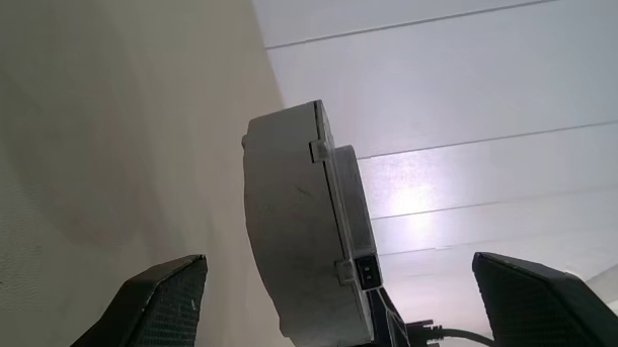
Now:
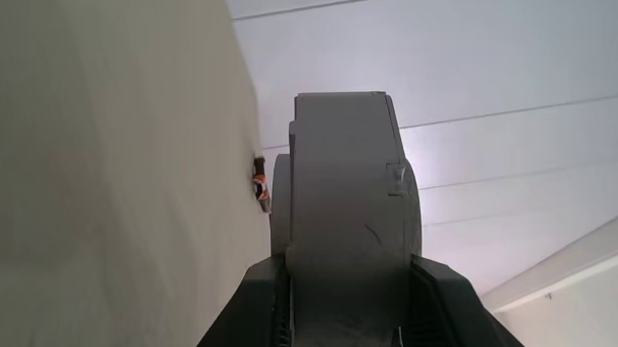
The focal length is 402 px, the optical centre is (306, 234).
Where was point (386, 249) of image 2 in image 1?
moved
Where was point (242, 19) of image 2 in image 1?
[276, 48]
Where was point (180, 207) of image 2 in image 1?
[215, 211]
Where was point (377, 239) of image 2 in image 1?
moved
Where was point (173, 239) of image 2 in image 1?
[209, 237]
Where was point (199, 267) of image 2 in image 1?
[229, 265]
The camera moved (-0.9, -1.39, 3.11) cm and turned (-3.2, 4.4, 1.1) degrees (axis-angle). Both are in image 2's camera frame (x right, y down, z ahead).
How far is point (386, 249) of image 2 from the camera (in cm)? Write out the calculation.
In image 1: it moved, so can't triangulate
Depth by eye ≈ 8.9 cm
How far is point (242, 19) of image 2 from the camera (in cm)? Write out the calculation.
In image 1: (276, 48)
Lens distortion: small
With the camera's turn undone = (276, 48) rotated by (3.2, -4.4, -1.1) degrees = (239, 19)
Parallax in x = 239 − 242 = -3 px, too small to triangulate
Depth by eye ≈ 60.6 cm
